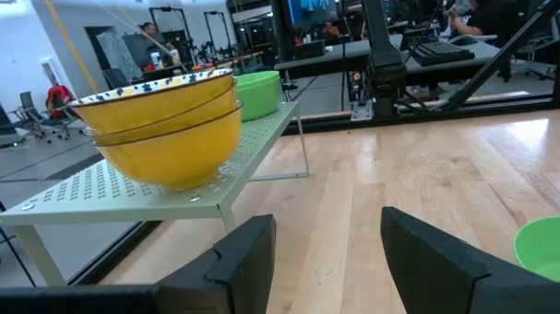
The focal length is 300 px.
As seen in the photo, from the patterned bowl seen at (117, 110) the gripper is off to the right.
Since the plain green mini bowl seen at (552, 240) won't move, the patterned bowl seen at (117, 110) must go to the right in the image to meet it.
